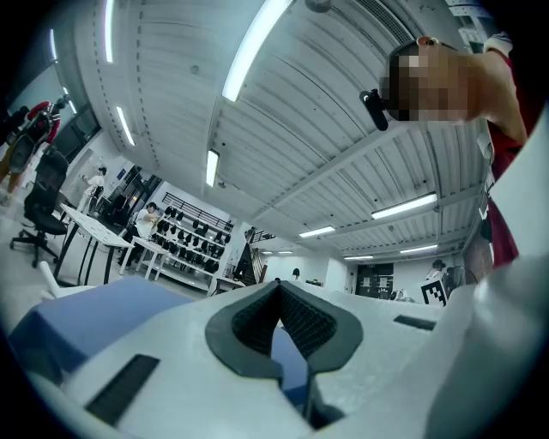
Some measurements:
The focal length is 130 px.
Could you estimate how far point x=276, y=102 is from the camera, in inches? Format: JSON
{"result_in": 55.1}

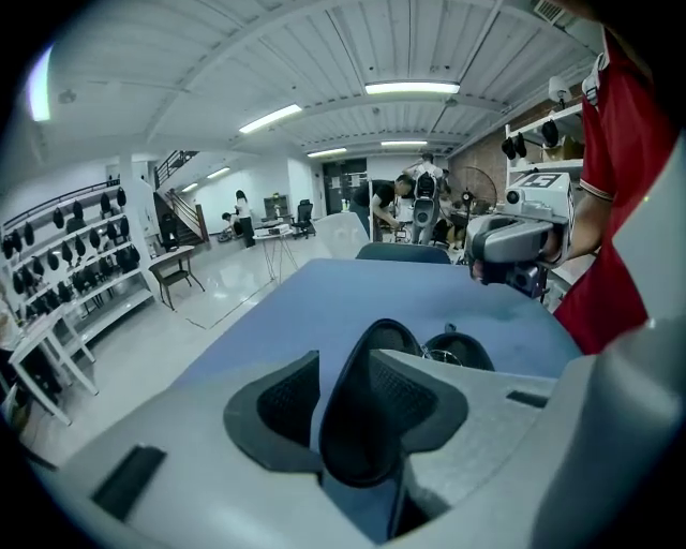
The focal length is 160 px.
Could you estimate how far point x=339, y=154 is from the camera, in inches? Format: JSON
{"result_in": 189.0}

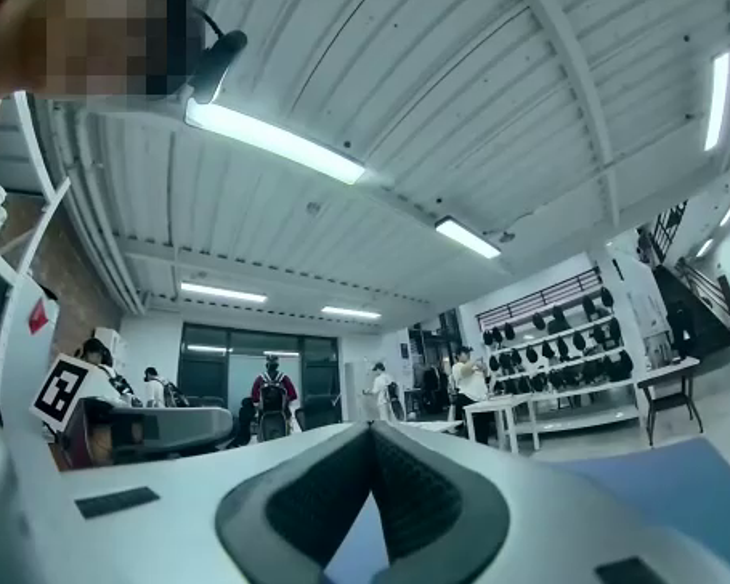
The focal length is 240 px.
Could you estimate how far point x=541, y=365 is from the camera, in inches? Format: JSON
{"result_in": 116.1}

